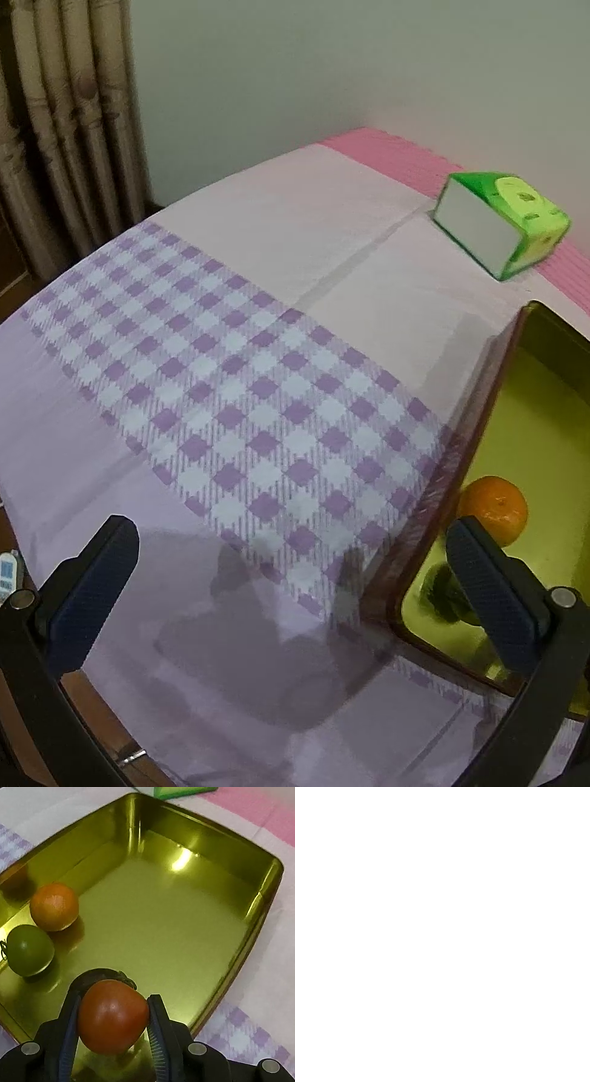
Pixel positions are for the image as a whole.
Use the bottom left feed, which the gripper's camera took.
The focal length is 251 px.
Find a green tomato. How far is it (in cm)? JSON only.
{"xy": [30, 950], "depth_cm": 16.3}
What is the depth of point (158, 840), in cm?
25.8
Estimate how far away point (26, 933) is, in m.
0.17
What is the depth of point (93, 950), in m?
0.19
